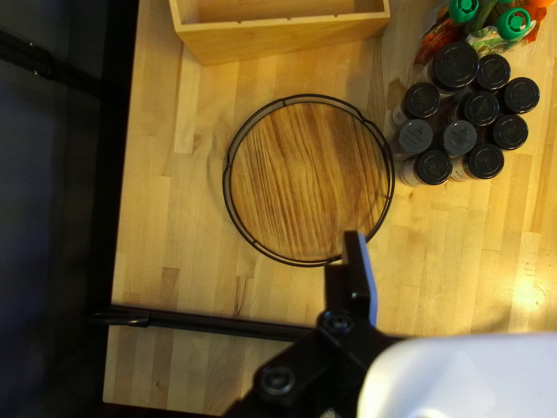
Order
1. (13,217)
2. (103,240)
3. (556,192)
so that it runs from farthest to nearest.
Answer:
(103,240) > (13,217) > (556,192)

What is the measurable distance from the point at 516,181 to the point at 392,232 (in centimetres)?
19.9

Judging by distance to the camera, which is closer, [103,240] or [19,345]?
[19,345]

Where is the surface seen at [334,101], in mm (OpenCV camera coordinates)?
(82, -155, 584)

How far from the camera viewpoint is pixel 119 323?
600mm

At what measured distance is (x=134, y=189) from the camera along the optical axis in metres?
0.636

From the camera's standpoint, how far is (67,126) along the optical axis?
2.414 feet

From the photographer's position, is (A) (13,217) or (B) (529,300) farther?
(A) (13,217)

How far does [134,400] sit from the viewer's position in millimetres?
646

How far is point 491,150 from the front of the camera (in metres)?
0.481

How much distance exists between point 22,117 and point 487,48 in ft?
2.166

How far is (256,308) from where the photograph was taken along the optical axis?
62.4cm

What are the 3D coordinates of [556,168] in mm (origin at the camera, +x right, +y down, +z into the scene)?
(414, -60, 576)

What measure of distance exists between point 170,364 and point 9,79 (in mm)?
478

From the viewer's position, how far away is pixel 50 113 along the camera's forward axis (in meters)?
0.698

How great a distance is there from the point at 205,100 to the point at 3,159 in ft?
0.974

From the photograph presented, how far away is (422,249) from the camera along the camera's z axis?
0.598 meters

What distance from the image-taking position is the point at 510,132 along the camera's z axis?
482 mm

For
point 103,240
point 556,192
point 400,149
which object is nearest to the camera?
point 400,149

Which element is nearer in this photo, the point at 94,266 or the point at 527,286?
the point at 527,286

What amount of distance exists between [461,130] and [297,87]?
24.7cm

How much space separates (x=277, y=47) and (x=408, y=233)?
329 mm

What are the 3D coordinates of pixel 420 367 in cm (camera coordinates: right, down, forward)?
(2.6, 2.9, 7.2)
